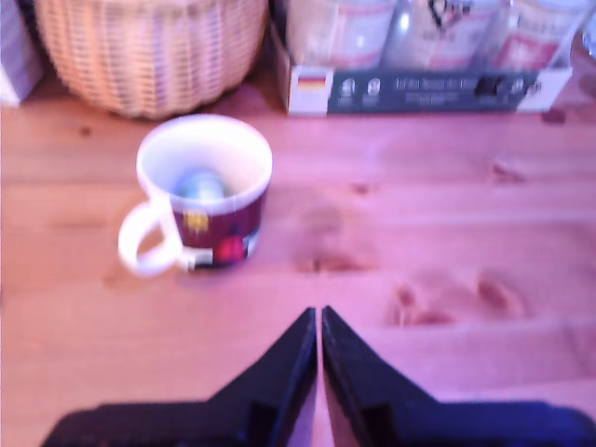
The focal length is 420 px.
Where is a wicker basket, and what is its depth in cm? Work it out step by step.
Location: (149, 51)
Opposite edges: (50, 59), (253, 59)
Size in pixels = 253 − 50 = 203 px
True size ≈ 17.8 cm
Distance = focal length × true size ÷ size in pixels = 420 × 17.8 ÷ 203 = 36.8 cm
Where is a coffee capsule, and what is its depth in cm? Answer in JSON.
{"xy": [199, 184], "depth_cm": 30.8}
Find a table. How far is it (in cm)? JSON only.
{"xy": [446, 214], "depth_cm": 36.9}
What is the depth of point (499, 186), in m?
0.400
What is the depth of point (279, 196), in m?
0.361
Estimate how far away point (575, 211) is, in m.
0.389
